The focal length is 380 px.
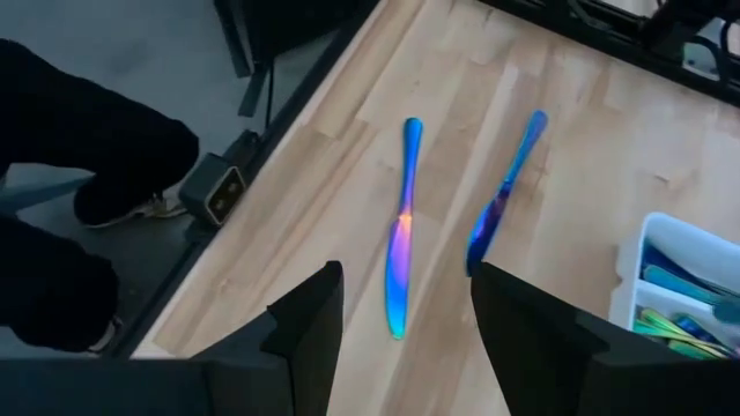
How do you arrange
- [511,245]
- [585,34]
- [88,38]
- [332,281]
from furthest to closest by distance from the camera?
[88,38] → [585,34] → [511,245] → [332,281]

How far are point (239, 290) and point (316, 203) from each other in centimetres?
10.3

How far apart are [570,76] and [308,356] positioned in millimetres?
529

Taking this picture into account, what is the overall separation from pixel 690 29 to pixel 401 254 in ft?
1.48

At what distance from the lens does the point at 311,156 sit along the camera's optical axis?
14.92 inches

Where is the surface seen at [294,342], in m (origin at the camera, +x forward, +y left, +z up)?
(0.062, 0.013, -0.022)

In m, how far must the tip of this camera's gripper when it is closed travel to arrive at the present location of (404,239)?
0.24

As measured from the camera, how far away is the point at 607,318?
13.58 inches

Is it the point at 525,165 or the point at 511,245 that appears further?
the point at 525,165

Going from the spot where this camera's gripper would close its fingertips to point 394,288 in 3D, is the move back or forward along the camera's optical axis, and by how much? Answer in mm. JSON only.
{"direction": "forward", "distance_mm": 221}

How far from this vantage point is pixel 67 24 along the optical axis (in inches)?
57.52

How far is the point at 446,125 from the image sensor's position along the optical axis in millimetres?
419

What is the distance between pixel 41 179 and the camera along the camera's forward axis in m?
1.07

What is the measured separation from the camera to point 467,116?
0.43 meters

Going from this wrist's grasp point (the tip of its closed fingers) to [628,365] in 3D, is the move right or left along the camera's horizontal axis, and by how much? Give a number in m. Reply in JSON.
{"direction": "right", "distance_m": 0.026}

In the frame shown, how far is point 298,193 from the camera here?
36.0cm

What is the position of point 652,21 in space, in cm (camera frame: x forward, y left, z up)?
(47.2, -35.7, 24.1)

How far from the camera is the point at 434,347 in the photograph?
1.036 feet

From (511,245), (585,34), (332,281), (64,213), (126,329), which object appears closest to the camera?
(332,281)

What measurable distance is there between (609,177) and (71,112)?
0.81m

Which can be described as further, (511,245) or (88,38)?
(88,38)

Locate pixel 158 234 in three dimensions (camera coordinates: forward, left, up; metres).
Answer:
(1.109, 0.631, -0.069)

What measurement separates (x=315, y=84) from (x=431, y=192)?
0.585 feet

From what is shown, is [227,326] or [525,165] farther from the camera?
[525,165]

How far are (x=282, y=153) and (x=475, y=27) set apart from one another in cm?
31.7

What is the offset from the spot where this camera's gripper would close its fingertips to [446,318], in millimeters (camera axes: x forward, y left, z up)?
(218, -55, -76)

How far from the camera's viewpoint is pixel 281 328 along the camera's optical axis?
2.61 inches
